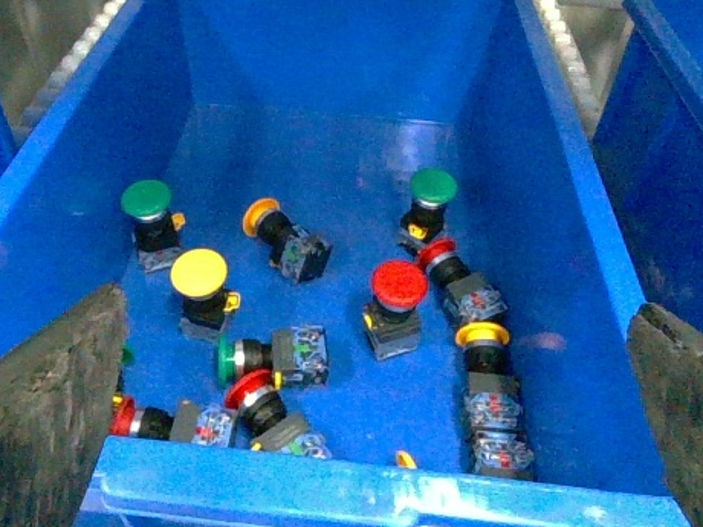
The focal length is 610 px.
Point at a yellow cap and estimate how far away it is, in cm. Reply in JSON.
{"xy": [200, 271], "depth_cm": 43.4}
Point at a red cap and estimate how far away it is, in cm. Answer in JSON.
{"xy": [401, 286], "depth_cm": 42.8}
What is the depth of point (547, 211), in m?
0.41
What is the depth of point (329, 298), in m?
0.51
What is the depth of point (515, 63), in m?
0.53
